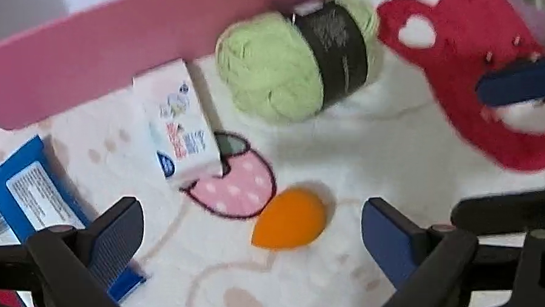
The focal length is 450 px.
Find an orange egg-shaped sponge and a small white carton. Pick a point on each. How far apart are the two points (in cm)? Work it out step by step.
Orange egg-shaped sponge: at (290, 226), depth ≈ 28.3 cm
Small white carton: at (180, 129), depth ≈ 31.0 cm
Difference in the image plane ≈ 9.5 cm
Depth difference = 31.0 − 28.3 = 2.7 cm
Distance = √(difference in the image plane² + depth difference²) = √(9.5² + 2.7²) = 9.9 cm
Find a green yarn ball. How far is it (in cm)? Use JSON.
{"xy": [293, 71], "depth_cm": 29.2}
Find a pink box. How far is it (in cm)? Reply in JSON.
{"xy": [147, 65], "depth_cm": 32.0}
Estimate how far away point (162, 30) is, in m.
0.288
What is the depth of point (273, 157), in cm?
32.8
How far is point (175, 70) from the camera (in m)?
0.327
